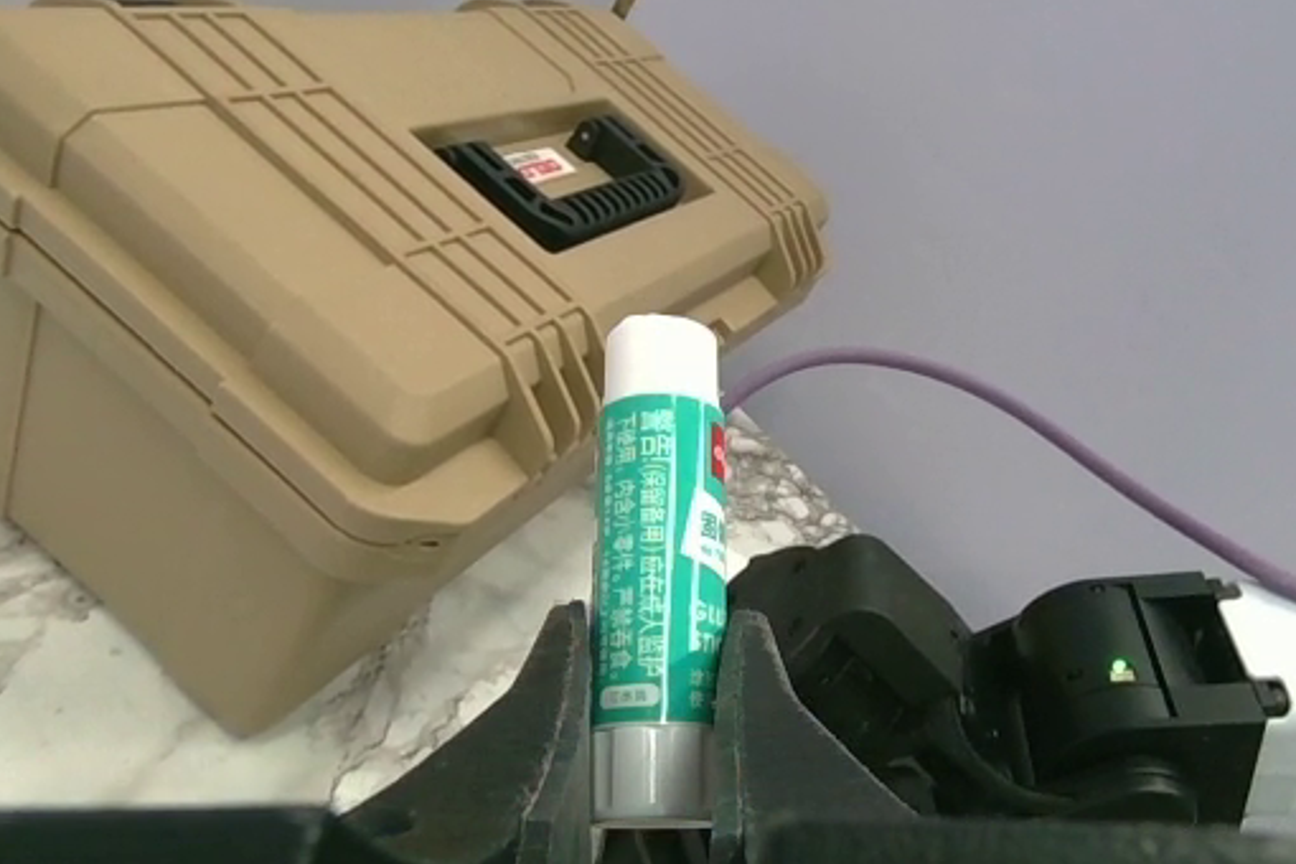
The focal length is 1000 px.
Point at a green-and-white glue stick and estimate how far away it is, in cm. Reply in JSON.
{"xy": [656, 540], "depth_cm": 13.5}
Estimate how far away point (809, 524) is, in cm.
79.0
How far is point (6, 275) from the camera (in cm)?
32.7
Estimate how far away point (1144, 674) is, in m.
0.309
